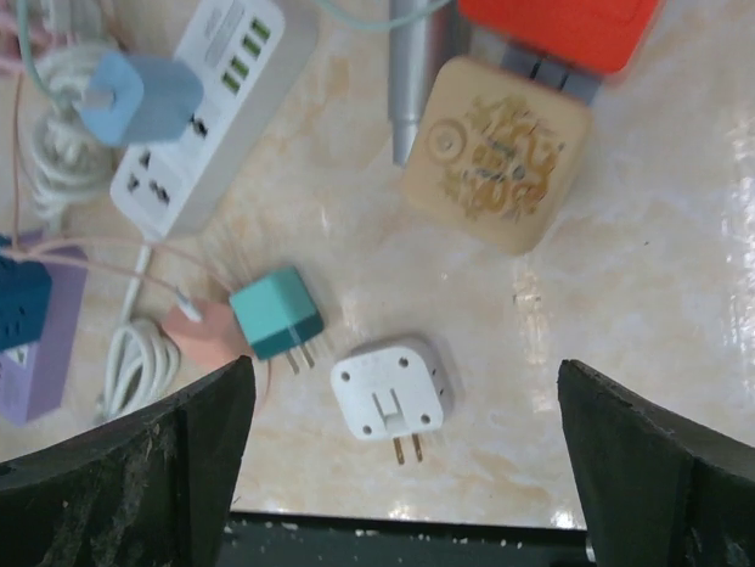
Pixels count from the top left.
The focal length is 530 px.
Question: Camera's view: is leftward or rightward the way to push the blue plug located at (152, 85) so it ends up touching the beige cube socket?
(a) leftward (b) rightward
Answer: b

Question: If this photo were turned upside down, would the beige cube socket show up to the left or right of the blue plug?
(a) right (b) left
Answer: b

